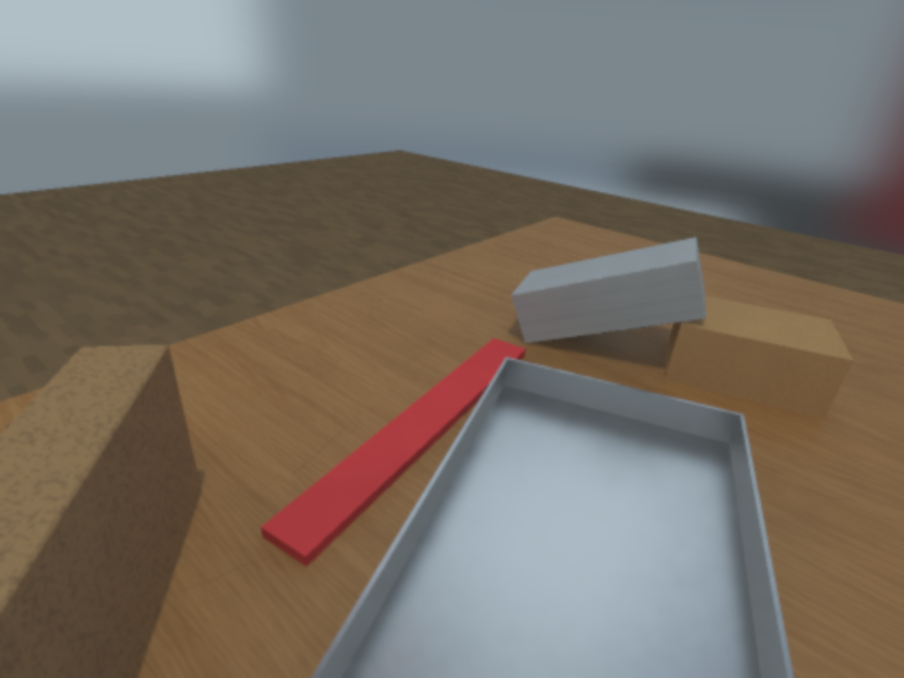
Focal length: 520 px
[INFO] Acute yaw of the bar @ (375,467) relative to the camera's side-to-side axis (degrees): 58
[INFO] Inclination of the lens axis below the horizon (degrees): 28
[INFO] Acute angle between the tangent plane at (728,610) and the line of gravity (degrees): 90
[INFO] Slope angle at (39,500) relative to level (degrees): 0
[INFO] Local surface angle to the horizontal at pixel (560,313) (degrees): 90
